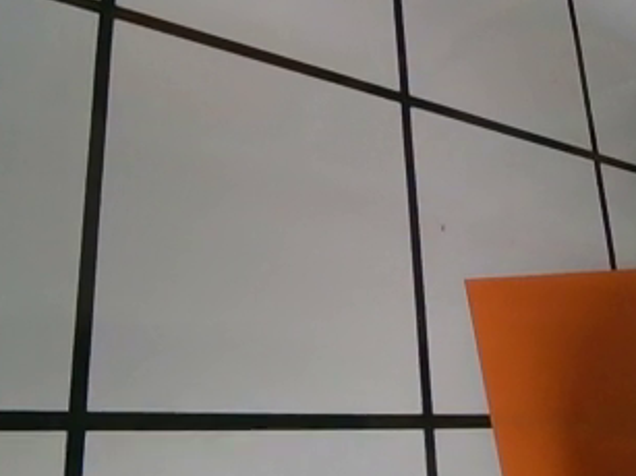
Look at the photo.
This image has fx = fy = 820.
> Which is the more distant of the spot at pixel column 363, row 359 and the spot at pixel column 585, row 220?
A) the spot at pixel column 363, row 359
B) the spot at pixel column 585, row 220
B) the spot at pixel column 585, row 220
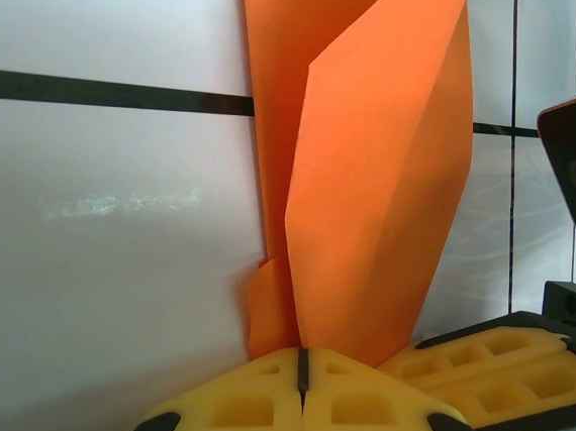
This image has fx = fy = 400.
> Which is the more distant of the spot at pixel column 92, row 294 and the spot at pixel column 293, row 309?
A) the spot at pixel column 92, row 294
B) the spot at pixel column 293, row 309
B) the spot at pixel column 293, row 309
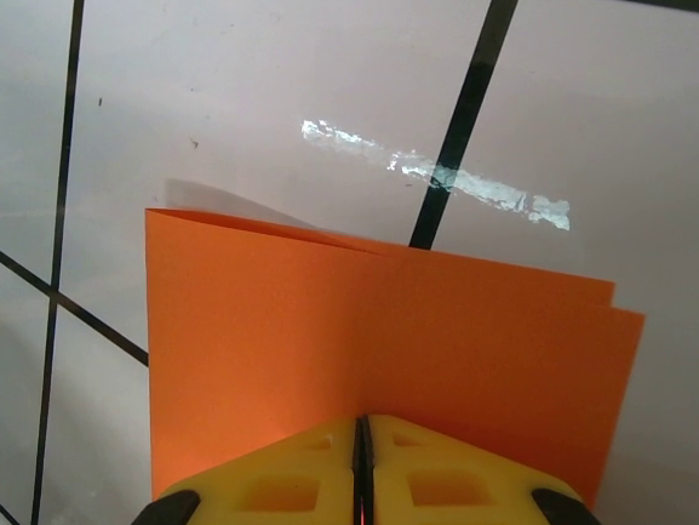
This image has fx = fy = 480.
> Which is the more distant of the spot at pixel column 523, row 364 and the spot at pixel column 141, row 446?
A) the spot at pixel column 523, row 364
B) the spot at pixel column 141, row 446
B) the spot at pixel column 141, row 446
